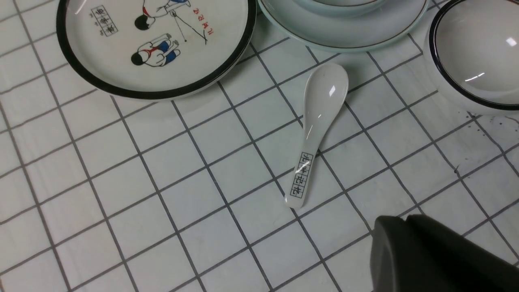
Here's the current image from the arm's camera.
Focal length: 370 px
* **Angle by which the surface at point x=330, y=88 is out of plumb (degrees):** 57
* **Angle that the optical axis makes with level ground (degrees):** 71
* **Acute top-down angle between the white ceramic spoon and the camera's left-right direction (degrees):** 72
